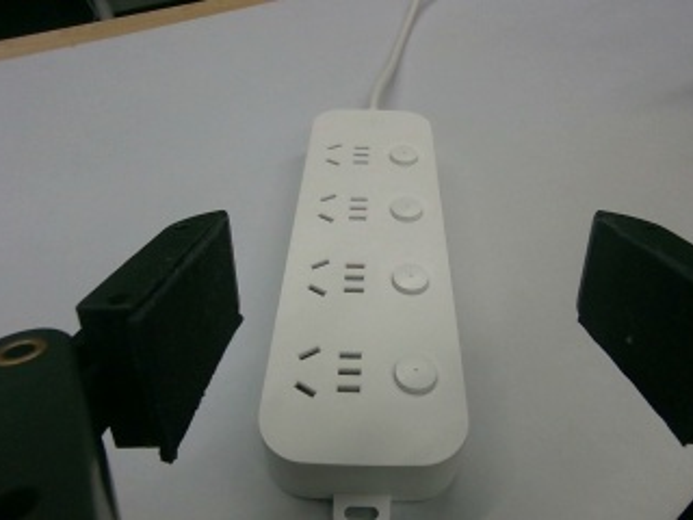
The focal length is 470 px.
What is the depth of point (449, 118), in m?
0.335
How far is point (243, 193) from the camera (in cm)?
27.2
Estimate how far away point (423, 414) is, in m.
0.153
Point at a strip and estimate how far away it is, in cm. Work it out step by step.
Pixel: (367, 315)
Edges: (276, 324), (454, 301)
Size in pixels = sqrt((454 - 276)^2 + (324 - 301)^2) = 179 px
True size ≈ 6.9 cm
Distance from the camera = focal length * true size / size in pixels = 470 * 6.9 / 179 = 18.1 cm
